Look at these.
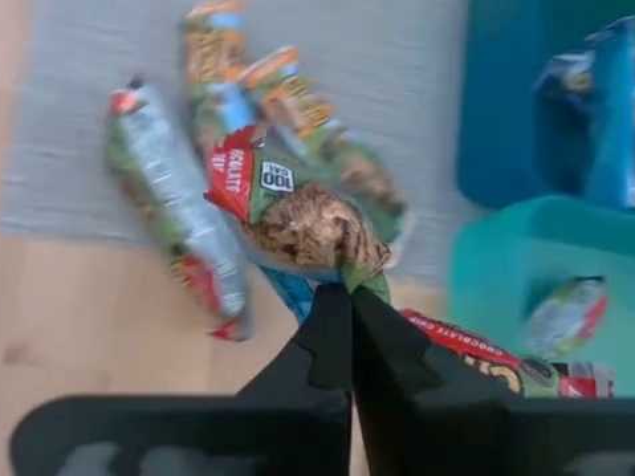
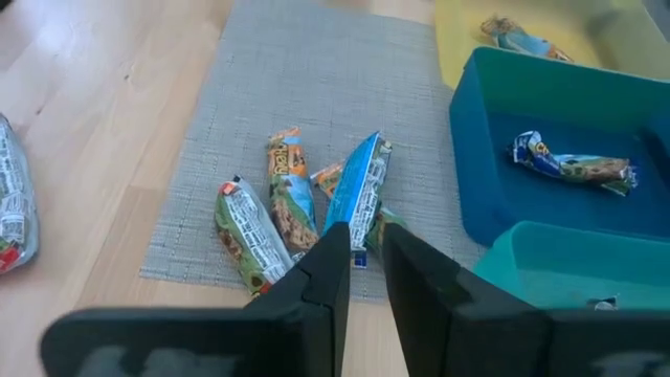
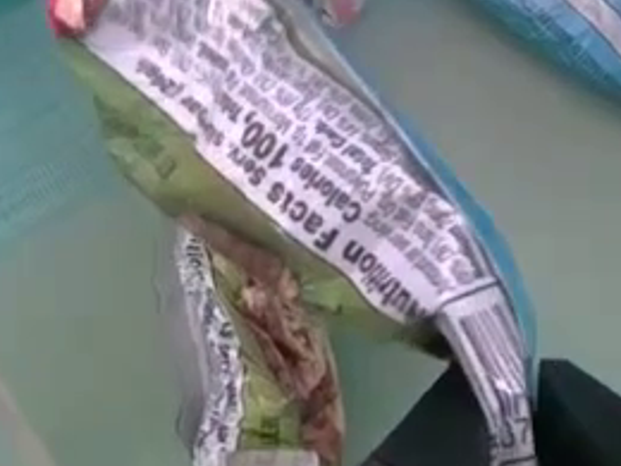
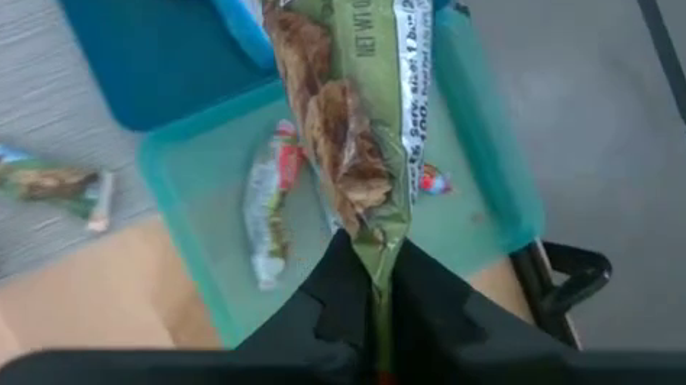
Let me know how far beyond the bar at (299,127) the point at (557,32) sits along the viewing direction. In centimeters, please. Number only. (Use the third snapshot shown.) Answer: 5.3
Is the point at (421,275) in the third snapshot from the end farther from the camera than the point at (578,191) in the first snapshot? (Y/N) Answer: N
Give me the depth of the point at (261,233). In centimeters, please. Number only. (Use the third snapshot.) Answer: 10.6
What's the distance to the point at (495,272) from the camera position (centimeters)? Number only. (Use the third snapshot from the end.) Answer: 23.8
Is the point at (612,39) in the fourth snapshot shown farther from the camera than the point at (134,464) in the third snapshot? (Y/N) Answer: Y
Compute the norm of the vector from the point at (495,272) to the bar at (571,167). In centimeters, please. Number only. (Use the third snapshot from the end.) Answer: 15.9
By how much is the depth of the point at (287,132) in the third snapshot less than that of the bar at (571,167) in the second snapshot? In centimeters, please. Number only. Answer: 21.7
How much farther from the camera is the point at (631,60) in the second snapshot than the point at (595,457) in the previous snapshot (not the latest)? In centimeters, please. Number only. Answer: 34.3
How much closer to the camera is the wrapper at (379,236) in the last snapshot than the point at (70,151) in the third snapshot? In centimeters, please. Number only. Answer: 9.7
